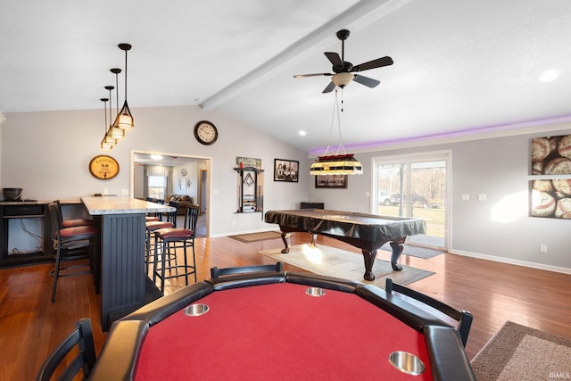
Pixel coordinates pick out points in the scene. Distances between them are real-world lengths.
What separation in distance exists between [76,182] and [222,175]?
2.87m

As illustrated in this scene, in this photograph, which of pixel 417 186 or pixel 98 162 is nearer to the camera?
pixel 98 162

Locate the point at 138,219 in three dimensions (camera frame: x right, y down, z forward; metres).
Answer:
(-1.29, 0.25, 2.45)

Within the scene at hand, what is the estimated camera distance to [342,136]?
6.91 metres

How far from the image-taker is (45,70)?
9.93ft

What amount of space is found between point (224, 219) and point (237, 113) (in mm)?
2598

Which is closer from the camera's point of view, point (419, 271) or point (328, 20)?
point (328, 20)

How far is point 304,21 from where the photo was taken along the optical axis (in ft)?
9.80

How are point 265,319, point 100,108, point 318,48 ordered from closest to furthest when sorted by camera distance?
point 265,319 → point 318,48 → point 100,108

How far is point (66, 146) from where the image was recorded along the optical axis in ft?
15.8

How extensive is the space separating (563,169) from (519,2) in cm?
316

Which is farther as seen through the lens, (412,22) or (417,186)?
(417,186)

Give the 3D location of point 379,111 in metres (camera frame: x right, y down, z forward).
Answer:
(1.77, -1.47, 5.23)

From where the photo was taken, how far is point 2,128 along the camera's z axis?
430cm

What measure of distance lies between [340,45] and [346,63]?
2.97 feet

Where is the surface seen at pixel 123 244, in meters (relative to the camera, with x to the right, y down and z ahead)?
(-1.39, 0.46, 2.39)

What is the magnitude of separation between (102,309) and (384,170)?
6.23 metres

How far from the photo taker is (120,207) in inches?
96.6

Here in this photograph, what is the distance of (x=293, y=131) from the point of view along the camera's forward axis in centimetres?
716

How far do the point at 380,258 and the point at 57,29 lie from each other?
5.16 meters

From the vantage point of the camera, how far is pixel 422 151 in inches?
238

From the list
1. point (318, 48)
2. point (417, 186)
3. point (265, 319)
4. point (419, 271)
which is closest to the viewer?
point (265, 319)

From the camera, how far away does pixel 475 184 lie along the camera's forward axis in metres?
5.23
